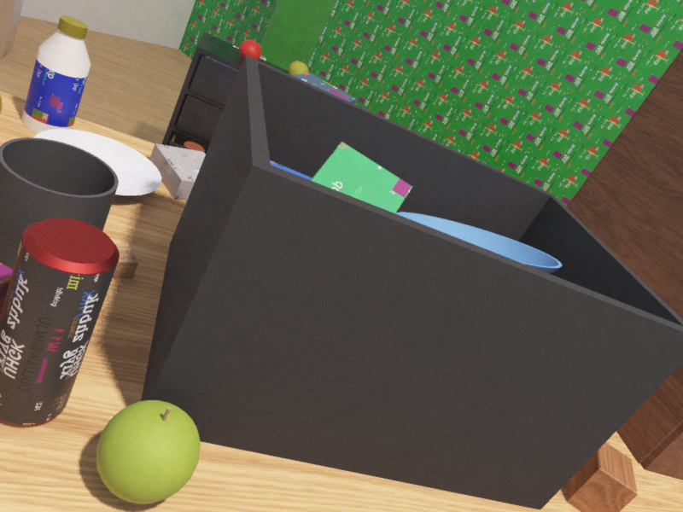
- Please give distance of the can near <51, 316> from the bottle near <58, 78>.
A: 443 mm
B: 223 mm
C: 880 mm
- A
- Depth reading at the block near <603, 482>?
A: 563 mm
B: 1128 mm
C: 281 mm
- A
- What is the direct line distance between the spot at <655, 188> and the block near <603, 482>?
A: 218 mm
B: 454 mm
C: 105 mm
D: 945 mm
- B
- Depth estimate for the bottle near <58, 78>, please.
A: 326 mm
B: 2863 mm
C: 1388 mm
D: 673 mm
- D
